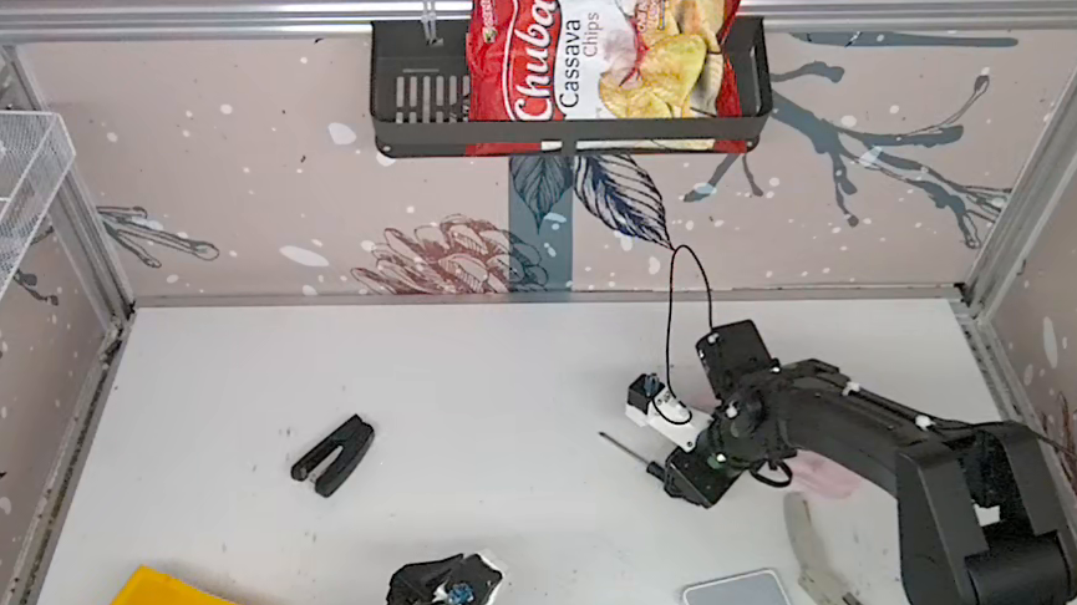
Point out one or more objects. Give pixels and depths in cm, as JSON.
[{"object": "red cassava chips bag", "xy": [545, 44], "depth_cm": 89.1}]
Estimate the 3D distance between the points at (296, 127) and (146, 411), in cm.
39.6
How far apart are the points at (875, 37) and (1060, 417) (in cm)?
51.3
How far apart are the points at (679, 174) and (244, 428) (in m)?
0.63
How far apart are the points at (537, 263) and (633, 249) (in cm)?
13.1
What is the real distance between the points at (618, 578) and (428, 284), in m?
0.50
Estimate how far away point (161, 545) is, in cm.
100.5
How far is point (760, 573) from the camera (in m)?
0.95
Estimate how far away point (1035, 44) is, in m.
0.99
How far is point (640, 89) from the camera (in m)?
0.90
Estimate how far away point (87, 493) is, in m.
1.06
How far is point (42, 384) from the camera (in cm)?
118.5
